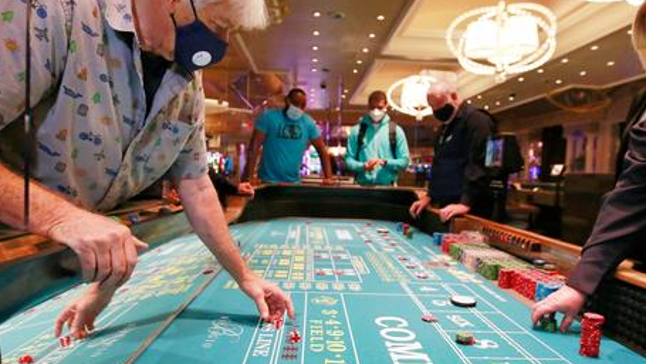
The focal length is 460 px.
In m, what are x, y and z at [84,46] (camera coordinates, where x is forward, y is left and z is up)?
(1.04, 0.54, 0.31)

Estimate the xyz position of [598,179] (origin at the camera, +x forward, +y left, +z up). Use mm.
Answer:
(5684, -3411, 31)

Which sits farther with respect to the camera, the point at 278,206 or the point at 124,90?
the point at 278,206

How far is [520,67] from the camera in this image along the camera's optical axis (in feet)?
22.2

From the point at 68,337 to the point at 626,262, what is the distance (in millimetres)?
1470

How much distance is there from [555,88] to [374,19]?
668cm

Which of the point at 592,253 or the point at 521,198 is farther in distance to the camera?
the point at 521,198

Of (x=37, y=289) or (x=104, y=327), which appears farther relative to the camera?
(x=104, y=327)

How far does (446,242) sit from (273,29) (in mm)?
6275

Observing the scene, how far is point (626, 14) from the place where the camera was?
20.4 feet

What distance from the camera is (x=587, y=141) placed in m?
13.7

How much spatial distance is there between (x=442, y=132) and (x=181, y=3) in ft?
8.37

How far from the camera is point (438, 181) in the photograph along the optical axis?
327 cm

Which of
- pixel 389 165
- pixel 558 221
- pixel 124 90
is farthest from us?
pixel 558 221

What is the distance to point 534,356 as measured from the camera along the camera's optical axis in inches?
41.0

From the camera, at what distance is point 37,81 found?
0.96m

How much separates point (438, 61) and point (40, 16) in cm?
956

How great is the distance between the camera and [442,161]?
128 inches

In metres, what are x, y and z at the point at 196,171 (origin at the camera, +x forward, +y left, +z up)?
(1.48, 0.40, 0.04)

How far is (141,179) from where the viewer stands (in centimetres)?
135

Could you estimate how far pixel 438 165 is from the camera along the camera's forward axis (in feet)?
10.8

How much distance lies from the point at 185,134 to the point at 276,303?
0.55 metres

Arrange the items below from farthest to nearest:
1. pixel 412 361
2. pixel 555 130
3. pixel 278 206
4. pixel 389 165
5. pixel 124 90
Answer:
1. pixel 555 130
2. pixel 389 165
3. pixel 278 206
4. pixel 124 90
5. pixel 412 361
